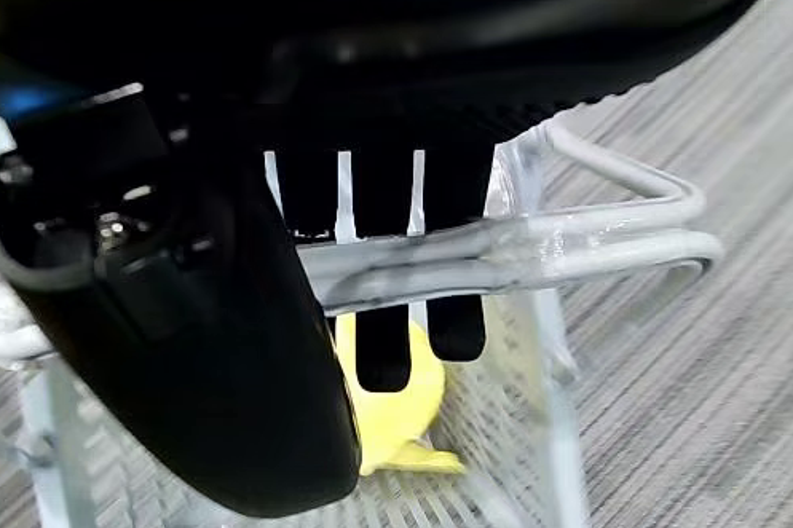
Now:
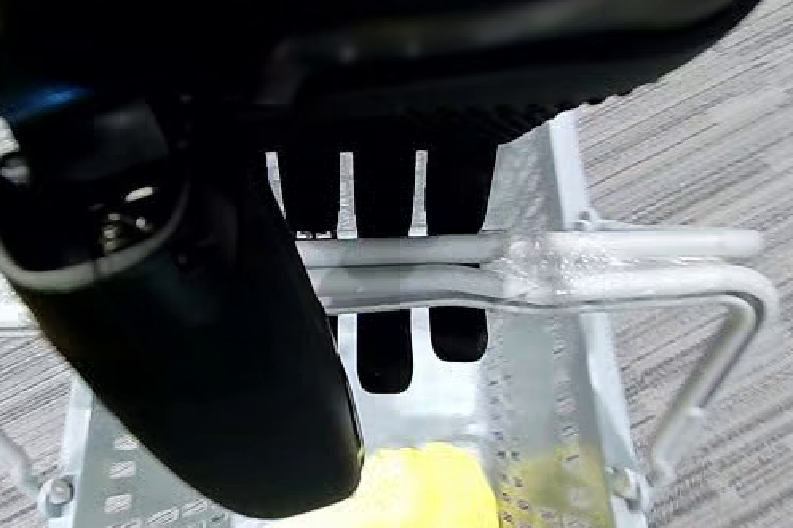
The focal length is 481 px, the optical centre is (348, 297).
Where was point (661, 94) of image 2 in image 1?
hidden
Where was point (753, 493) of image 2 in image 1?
hidden
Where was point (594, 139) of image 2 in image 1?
hidden
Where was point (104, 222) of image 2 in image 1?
on the gripper
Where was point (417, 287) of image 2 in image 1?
moved
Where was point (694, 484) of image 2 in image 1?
hidden
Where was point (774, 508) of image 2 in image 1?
hidden
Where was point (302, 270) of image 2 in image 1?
on the gripper
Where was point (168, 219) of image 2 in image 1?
on the gripper
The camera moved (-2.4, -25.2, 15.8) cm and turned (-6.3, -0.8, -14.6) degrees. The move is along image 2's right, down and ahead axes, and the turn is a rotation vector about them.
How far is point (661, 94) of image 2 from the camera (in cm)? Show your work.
Same point in image 1: hidden, so can't triangulate
Depth: about 79.5 cm
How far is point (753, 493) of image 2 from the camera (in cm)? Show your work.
Same point in image 1: hidden, so can't triangulate
Depth: about 52.8 cm
